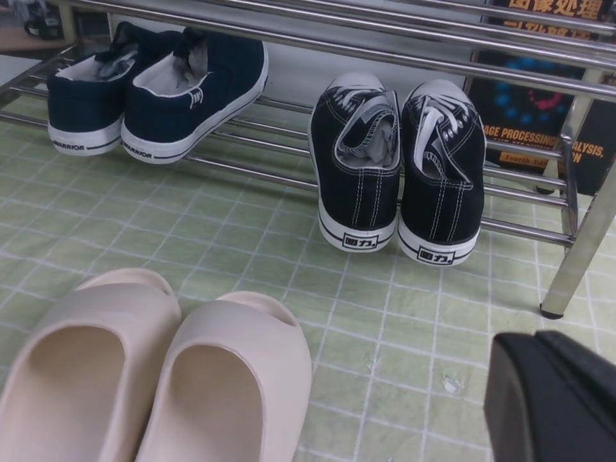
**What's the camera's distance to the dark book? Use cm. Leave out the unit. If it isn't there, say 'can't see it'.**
68.8

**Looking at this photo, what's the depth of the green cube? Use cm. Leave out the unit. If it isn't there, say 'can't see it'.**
can't see it

